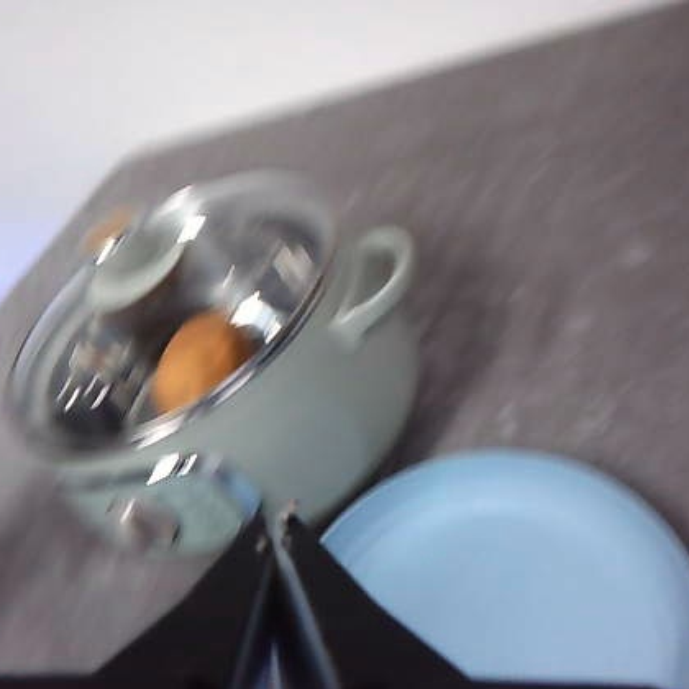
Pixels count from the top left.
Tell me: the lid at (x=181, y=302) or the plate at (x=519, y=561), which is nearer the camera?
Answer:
The plate.
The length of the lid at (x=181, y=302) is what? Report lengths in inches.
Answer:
~9.0 in.
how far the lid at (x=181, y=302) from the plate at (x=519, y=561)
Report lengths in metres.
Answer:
~0.295 m.
